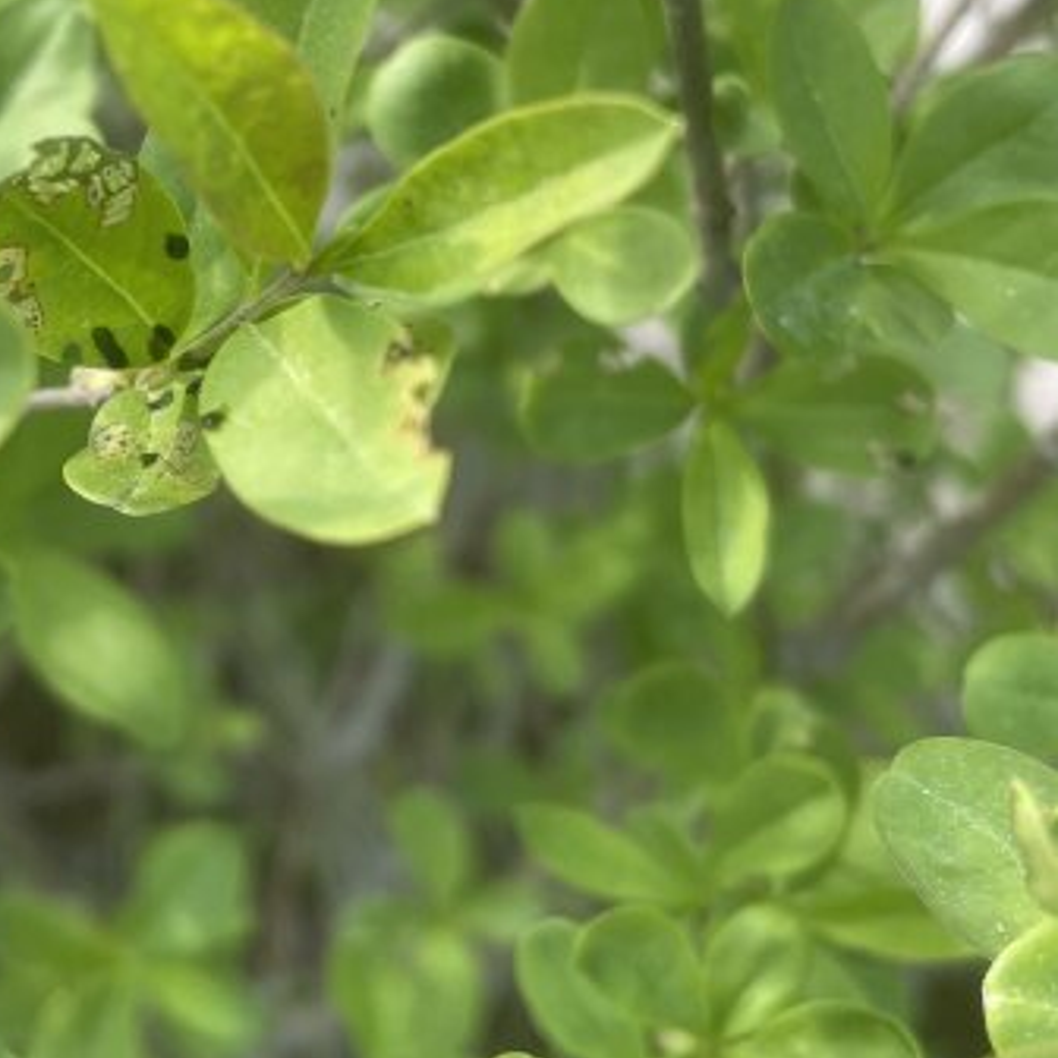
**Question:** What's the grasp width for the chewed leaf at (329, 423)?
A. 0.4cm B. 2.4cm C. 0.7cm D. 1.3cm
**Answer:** B

